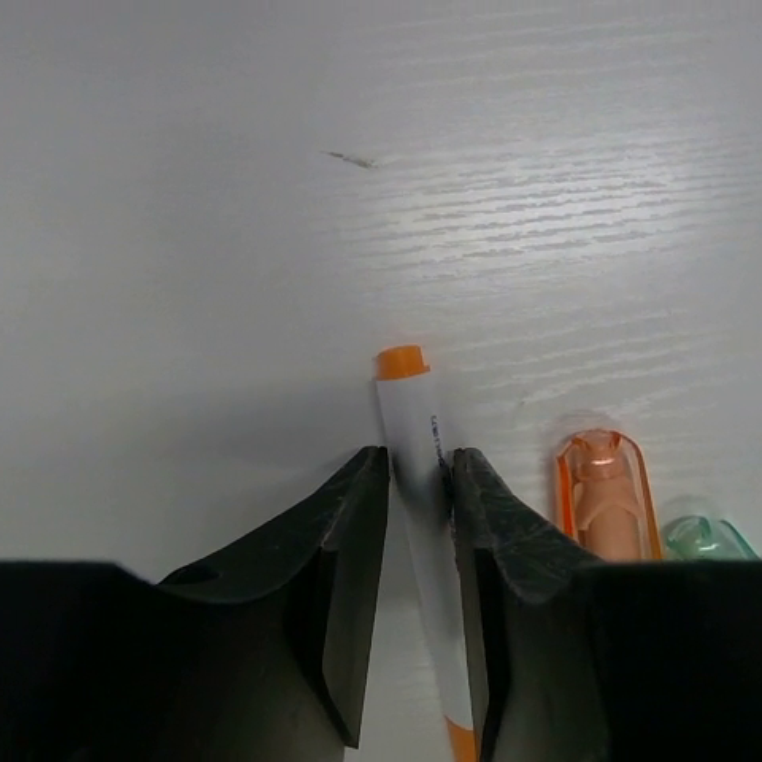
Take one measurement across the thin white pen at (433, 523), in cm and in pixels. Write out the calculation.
Physical span ≈ 8.7 cm
Opposite edges: (395, 346), (468, 683)
Apparent span = √((468 - 395)² + (683 - 346)²) = 345 px
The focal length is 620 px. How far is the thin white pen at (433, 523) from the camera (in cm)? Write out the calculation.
Depth = focal length × physical span / apparent span = 620 × 8.7 / 345 = 15.6 cm
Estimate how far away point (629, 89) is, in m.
0.151
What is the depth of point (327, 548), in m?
0.087
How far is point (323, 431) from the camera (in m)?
0.153
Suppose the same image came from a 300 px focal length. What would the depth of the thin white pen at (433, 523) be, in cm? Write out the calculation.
Depth = focal length × physical span / apparent span = 300 × 8.7 / 345 = 7.6 cm
